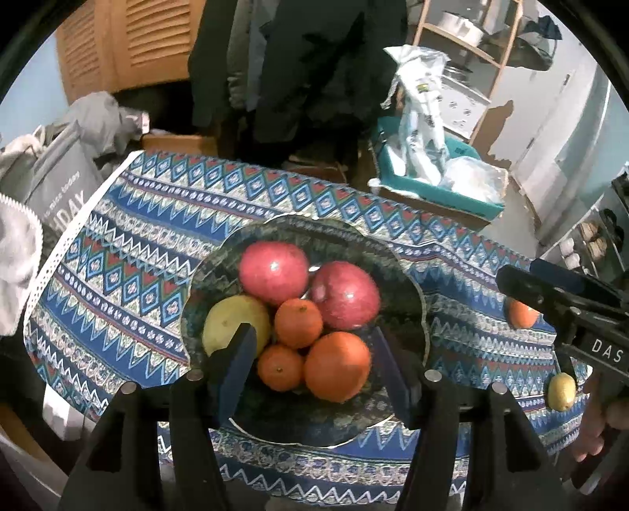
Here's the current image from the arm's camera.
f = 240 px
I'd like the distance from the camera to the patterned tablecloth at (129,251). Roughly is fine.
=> I'd say 27 cm.
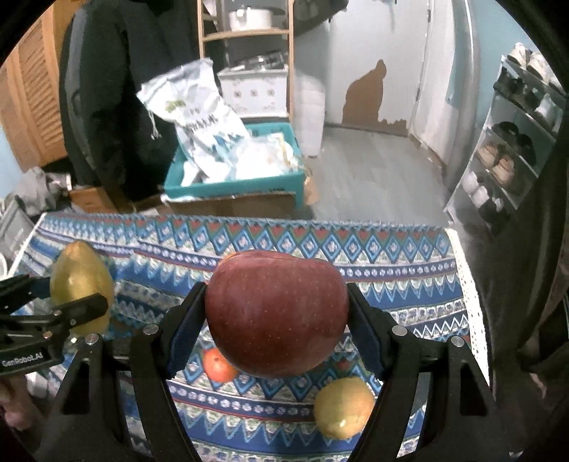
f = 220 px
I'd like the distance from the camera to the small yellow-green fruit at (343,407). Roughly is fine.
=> I'd say 16 cm.
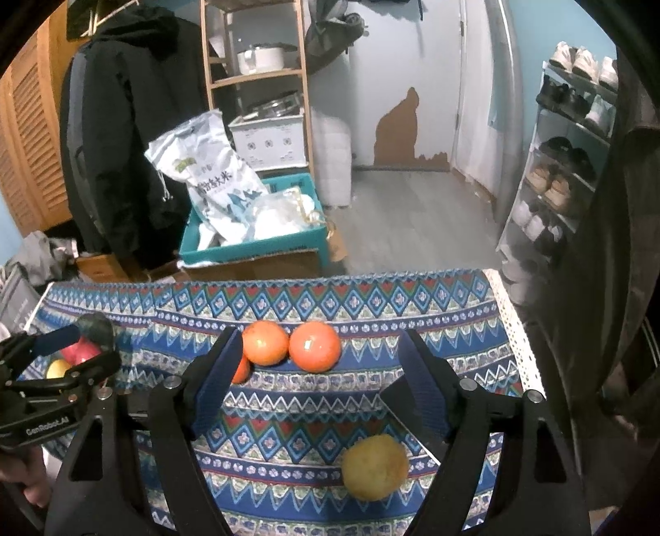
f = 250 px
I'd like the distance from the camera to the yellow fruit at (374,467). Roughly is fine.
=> I'd say 18 cm.
